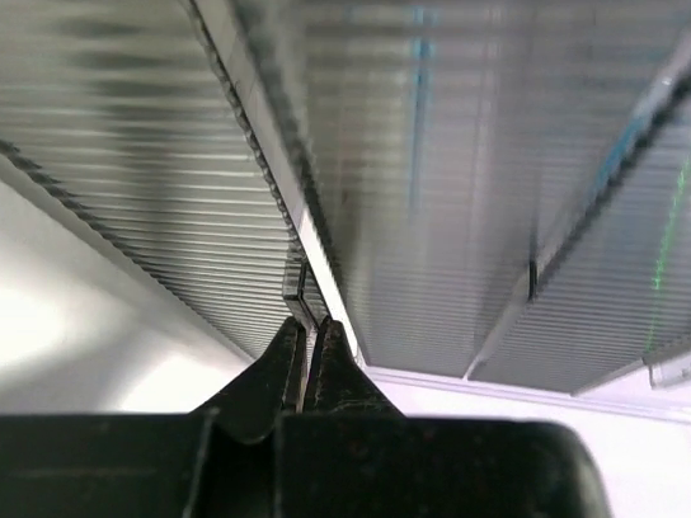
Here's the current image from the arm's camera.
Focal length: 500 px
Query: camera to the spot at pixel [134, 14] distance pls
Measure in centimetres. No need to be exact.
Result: 7 cm
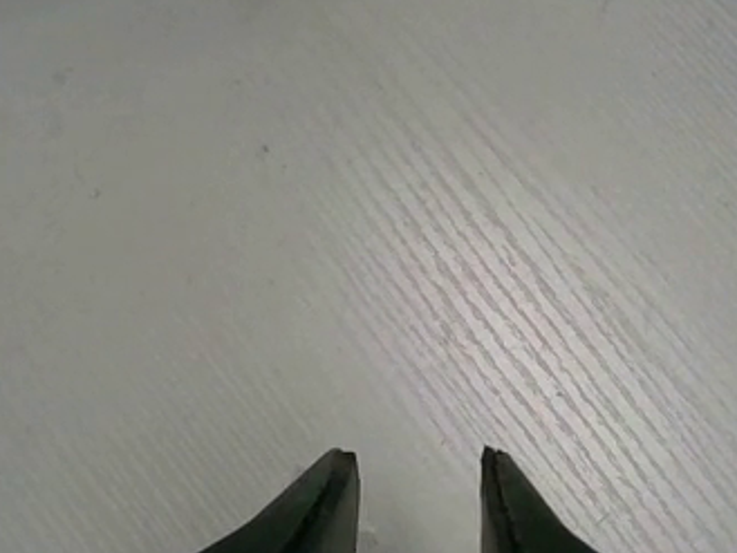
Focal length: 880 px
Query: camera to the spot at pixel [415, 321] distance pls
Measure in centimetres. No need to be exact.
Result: 26 cm
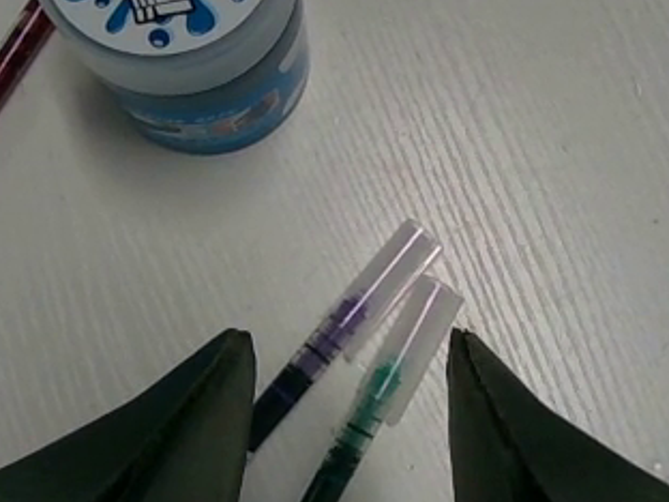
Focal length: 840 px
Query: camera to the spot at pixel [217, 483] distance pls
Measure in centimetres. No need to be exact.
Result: 12 cm
